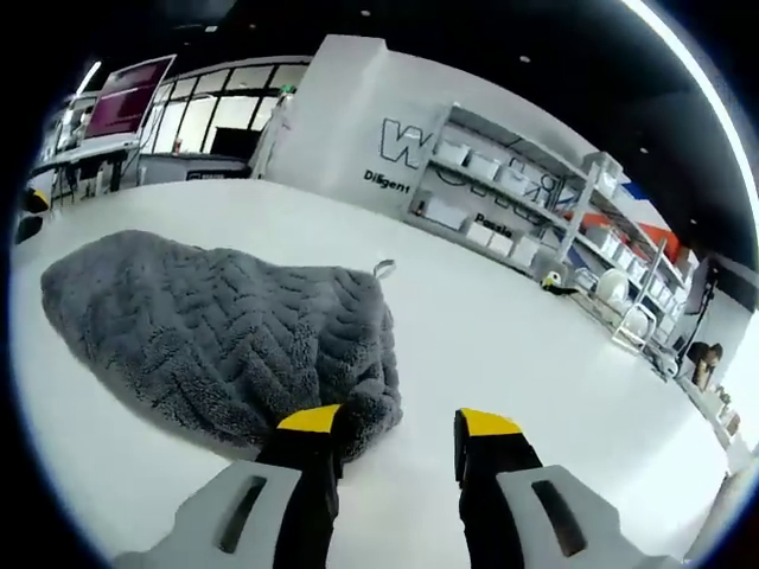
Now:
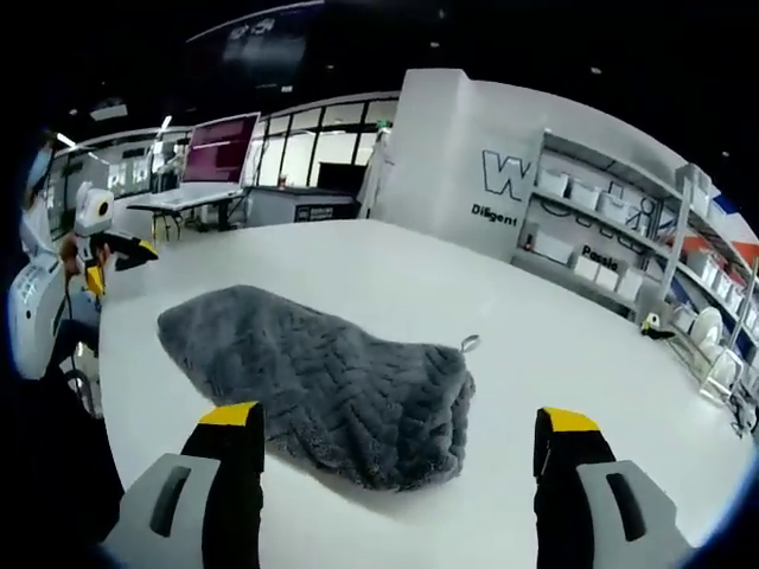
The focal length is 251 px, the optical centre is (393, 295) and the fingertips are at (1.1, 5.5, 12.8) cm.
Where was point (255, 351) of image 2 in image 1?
[131, 288]
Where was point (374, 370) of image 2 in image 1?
[274, 297]
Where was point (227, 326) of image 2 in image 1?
[105, 269]
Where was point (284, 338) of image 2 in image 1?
[166, 276]
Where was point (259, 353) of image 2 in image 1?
[135, 289]
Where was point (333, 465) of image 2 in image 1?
[240, 432]
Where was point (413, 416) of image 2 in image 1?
[333, 355]
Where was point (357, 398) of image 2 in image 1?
[257, 333]
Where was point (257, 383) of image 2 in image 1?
[132, 326]
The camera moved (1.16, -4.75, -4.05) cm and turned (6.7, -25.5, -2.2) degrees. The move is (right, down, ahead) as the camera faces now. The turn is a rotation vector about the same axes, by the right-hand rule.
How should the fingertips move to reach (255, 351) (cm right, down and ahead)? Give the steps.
Same point in image 1: (131, 288)
Lens distortion: too large to triangulate
Estimated depth ~ 21.0 cm
Right of the camera ~ -13.1 cm
Down from the camera ~ 5.4 cm
Offset = (right, down, depth) - fingertips = (-13.1, 5.4, 21.0) - (1.1, 5.5, 12.8) = (-14.2, -0.1, 8.2) cm
If I closed now, would that point be between the fingertips? no
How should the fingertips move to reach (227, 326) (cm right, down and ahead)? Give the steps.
Same point in image 1: (105, 269)
Lens distortion: too large to triangulate
Estimated depth ~ 24.6 cm
Right of the camera ~ -19.4 cm
Down from the camera ~ 3.7 cm
Offset = (right, down, depth) - fingertips = (-19.4, 3.7, 24.6) - (1.1, 5.5, 12.8) = (-20.5, -1.8, 11.8) cm
If I closed now, would that point be between the fingertips? no
